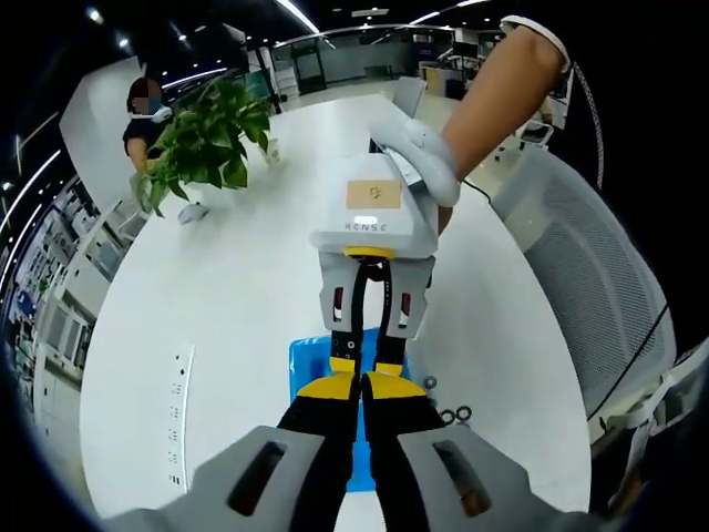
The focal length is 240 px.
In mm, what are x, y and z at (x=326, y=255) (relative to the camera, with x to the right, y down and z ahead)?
(-24, -9, 173)

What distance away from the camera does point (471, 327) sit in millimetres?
273

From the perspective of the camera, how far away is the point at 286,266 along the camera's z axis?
38.6cm

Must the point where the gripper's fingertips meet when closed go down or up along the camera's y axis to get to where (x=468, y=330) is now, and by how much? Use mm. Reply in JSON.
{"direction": "down", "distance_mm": 23}

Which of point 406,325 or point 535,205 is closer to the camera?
point 406,325

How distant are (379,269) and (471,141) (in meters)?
0.146

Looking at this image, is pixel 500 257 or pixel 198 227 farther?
pixel 198 227

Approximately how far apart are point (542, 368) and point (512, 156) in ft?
8.759

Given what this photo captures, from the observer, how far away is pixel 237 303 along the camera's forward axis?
13.81 inches

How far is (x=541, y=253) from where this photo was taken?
1.142 ft

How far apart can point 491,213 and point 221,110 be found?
24.53 inches

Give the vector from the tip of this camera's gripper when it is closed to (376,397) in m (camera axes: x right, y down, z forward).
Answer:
(0.003, -0.008, -0.034)

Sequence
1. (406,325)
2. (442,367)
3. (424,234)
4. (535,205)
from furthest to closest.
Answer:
(535,205) > (442,367) > (406,325) > (424,234)

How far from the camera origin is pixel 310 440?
0.171 ft

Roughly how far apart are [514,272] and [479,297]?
85 mm

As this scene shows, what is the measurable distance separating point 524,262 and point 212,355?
0.524 meters

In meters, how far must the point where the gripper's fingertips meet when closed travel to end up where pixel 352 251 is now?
0.067

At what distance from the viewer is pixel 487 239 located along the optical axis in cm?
35.9

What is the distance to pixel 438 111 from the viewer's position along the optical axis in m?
3.123

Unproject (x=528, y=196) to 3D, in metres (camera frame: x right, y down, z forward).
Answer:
(0.323, -0.134, 0.345)

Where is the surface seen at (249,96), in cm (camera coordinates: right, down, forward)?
(-25.6, -39.9, 39.7)

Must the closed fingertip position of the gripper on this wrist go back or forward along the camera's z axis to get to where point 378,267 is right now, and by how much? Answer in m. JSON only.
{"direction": "forward", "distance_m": 0.061}

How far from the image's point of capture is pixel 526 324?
10.08 inches

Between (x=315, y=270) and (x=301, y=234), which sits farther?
(x=301, y=234)

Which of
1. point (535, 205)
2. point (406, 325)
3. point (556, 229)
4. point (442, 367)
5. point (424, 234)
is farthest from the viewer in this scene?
point (535, 205)

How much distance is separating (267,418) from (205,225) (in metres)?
0.522

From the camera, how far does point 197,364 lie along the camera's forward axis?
0.285m
